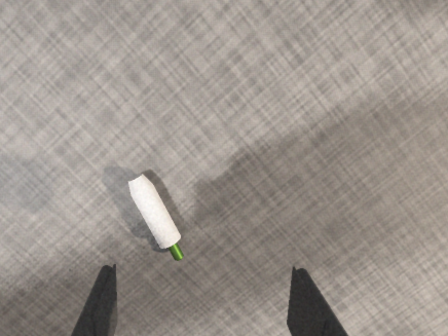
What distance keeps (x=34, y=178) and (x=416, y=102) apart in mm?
193

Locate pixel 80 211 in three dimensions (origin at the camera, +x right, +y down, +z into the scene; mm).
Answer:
(-75, 23, 187)

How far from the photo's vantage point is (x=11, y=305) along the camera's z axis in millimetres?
195

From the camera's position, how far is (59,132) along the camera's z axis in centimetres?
17.7

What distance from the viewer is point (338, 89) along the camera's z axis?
189 millimetres

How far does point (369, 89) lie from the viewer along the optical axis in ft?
0.625

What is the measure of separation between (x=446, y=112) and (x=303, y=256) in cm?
10.0

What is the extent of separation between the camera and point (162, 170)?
0.187m

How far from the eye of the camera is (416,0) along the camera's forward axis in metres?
0.183

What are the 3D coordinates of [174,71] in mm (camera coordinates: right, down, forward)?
(-24, -45, 177)

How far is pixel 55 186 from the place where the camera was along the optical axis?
183mm

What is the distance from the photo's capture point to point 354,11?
181mm

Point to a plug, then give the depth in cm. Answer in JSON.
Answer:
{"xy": [155, 215], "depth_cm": 18.0}

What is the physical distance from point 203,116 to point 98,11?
67 millimetres
